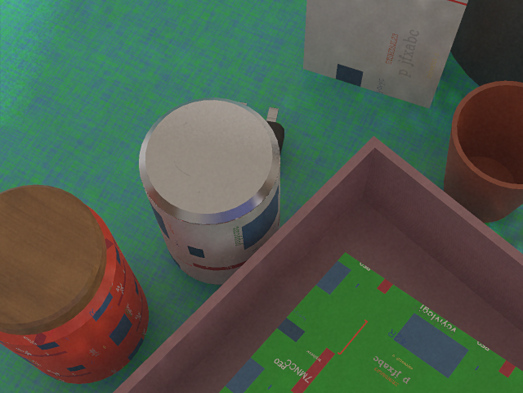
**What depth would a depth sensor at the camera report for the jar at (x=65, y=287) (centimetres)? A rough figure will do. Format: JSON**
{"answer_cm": 34}

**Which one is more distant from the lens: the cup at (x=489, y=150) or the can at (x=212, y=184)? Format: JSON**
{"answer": "cup"}

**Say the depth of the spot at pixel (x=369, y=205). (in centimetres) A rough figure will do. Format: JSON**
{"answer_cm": 49}

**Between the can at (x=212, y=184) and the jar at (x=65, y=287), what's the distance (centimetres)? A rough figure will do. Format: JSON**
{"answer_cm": 9}

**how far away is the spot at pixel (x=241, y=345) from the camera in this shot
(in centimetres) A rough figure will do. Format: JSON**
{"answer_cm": 45}

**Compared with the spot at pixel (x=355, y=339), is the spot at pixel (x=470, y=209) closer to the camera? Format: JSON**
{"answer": false}

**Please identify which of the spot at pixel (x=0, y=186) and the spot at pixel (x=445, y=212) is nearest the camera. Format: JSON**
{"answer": "spot at pixel (x=445, y=212)"}

